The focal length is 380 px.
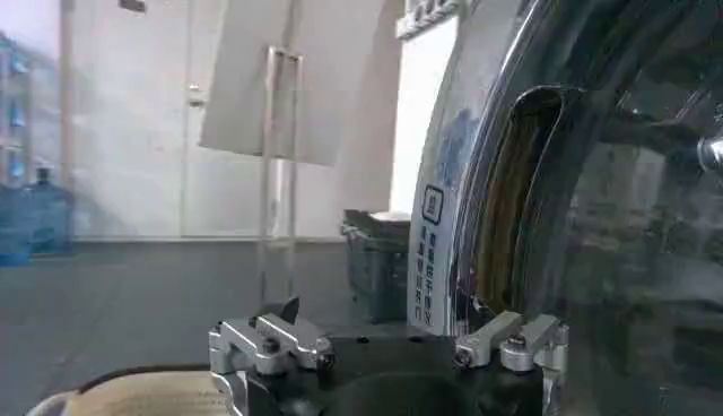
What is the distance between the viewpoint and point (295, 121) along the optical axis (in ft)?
4.224

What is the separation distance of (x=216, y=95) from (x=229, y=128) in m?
0.107

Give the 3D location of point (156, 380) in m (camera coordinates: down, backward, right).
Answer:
(0.293, -0.659, -0.373)

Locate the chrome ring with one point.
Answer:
(479,214)

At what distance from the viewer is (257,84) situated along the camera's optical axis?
121.1cm

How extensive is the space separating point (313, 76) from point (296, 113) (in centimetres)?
14.2

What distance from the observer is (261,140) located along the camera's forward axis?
1.267 m

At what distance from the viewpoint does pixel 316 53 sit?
1.263 m

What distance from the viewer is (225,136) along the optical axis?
121.7cm

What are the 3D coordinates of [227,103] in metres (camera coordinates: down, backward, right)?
(-0.357, -1.190, -0.442)

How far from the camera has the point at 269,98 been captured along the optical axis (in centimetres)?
121.2

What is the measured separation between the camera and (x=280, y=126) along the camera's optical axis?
4.193 feet

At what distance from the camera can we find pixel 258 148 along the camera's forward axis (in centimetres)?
126.8

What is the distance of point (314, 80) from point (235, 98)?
274 mm
